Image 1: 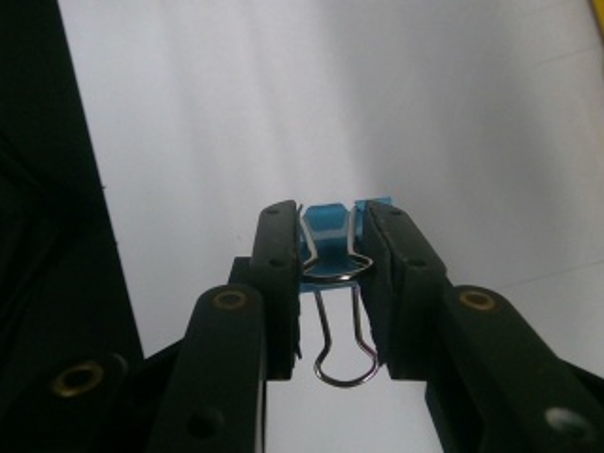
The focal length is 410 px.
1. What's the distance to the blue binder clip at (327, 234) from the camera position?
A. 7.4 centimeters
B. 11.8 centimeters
B
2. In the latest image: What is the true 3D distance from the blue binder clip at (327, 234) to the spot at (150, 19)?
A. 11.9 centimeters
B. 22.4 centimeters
B
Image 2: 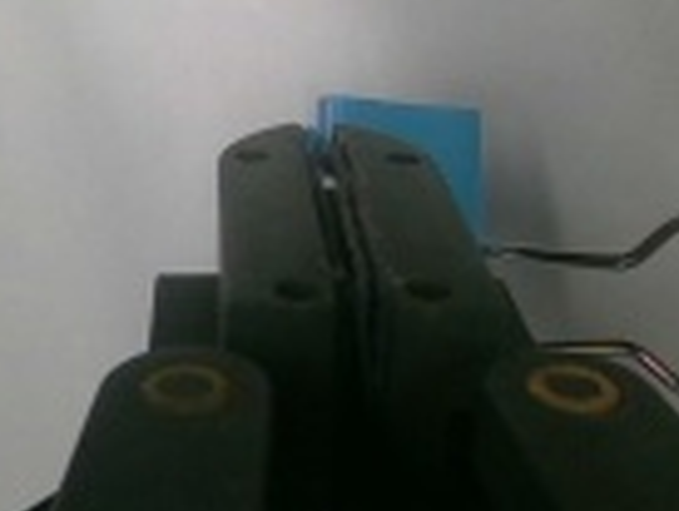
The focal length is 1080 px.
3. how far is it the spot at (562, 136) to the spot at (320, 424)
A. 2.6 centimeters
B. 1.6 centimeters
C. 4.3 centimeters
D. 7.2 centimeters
D
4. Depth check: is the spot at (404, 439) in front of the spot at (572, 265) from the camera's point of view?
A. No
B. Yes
B
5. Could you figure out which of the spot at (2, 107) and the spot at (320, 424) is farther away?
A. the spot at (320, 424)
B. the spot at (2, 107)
B
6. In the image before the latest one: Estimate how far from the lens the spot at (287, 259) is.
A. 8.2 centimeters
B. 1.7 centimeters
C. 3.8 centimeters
A
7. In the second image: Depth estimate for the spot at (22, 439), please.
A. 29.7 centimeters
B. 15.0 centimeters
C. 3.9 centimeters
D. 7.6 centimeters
B
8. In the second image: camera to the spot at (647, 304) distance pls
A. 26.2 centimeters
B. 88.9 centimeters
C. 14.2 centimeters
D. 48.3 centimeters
C
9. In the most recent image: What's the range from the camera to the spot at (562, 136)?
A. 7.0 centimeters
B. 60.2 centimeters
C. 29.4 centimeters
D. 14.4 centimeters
D
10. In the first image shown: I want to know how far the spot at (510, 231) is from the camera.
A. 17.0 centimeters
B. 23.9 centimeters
B
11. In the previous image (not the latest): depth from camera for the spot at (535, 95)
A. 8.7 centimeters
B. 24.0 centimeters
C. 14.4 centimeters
B
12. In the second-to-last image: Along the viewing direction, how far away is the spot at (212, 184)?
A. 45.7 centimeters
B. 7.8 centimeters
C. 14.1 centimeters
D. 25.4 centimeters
D
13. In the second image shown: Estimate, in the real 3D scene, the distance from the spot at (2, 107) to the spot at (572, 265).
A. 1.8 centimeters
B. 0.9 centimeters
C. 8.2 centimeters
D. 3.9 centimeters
C
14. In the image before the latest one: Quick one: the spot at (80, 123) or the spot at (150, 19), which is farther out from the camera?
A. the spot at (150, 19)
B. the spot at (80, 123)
B
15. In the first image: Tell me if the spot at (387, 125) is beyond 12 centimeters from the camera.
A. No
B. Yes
B
